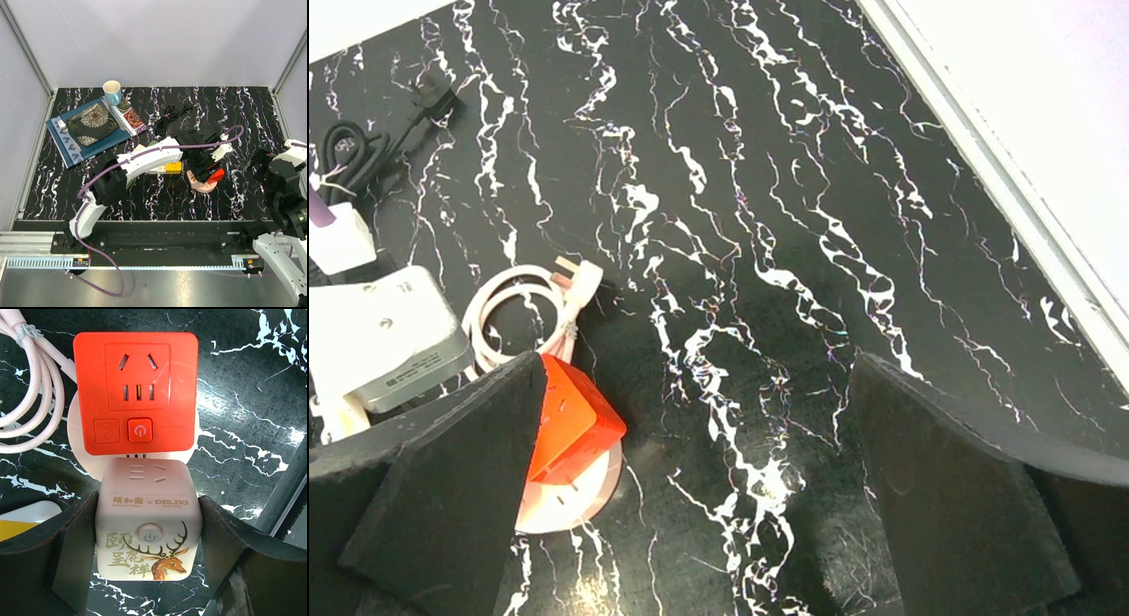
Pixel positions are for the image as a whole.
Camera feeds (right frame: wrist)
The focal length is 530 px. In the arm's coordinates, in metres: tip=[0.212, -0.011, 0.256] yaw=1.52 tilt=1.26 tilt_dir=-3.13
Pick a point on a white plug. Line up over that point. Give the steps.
White plug: pixel (580, 279)
Spot straight below the gripper: (767, 452)
Error right in the picture: about -0.139 m
Error up in the picture: about 0.132 m
Picture right, in the arm's axes = (cos(yaw), sin(yaw)) = (cos(1.52), sin(1.52)) = (0.051, 0.999)
Picture up, in the arm's axes = (-sin(yaw), cos(yaw)) = (-0.999, 0.051)
Move = error right * picture right + error up * picture up = -0.139 * (0.051, 0.999) + 0.132 * (-0.999, 0.051) = (-0.139, -0.132) m
Target = tip + move = (0.212, -0.011) + (-0.139, -0.132) = (0.073, -0.143) m
Distance to move = sqrt((-0.139)^2 + (-0.132)^2) = 0.192 m
Lined up before the move (within 0.02 m)? 0.192 >= 0.02, so no
